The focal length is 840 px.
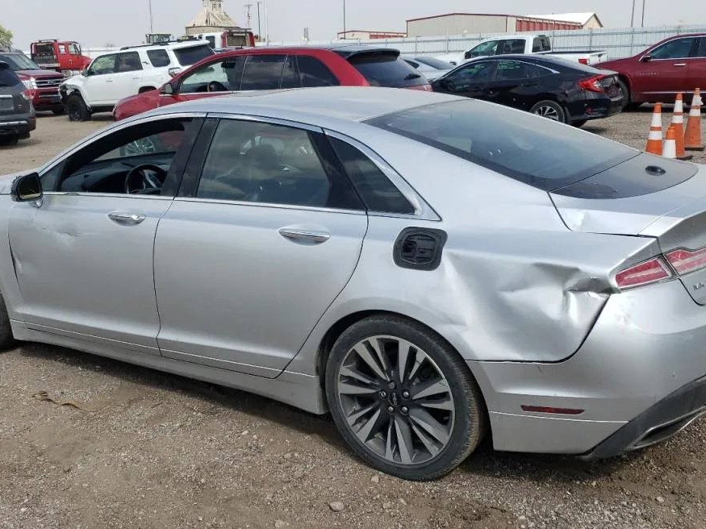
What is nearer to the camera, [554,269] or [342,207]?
[554,269]

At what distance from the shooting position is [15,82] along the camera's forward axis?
15192 mm

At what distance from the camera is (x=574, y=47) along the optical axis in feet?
106

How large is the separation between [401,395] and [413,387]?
75 mm

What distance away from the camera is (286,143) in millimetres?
3851

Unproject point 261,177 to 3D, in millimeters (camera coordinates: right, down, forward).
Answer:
(-426, -404, 3895)

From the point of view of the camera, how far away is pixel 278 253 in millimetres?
3652

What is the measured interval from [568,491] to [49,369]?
3096 mm

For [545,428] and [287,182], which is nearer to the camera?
[545,428]

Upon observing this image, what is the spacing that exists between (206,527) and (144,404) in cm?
127

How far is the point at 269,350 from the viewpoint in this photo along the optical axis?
3.78 metres

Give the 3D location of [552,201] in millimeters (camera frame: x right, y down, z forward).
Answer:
(752, -239, 3202)

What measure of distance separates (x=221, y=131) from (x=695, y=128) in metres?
9.62

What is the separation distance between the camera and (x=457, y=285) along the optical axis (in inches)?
126

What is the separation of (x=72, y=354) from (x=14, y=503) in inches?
69.3

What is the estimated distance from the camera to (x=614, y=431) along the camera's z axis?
3.06 m

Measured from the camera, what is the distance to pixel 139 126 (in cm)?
438

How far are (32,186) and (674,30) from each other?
31623 millimetres

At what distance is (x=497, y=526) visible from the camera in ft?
10.5

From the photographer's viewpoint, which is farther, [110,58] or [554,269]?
[110,58]

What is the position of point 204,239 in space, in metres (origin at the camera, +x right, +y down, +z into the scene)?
(-0.70, -0.12, 3.90)

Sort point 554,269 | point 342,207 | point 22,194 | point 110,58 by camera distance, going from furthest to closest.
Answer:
point 110,58 > point 22,194 > point 342,207 > point 554,269

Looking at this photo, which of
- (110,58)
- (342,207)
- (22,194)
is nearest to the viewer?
(342,207)
